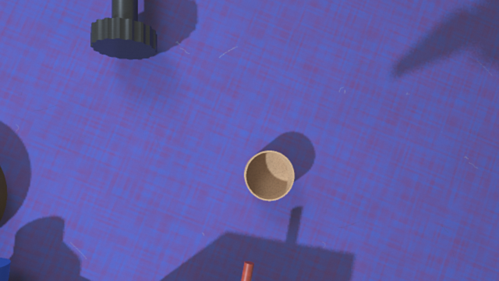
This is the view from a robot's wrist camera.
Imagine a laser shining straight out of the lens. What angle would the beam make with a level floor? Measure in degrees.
85°

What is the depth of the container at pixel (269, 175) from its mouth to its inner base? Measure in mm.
19 mm

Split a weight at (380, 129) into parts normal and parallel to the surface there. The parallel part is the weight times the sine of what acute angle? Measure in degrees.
0°

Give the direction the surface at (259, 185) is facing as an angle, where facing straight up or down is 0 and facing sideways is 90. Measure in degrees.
0°

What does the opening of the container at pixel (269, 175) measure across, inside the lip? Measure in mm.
37 mm

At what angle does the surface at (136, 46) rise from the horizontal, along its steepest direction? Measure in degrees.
90°

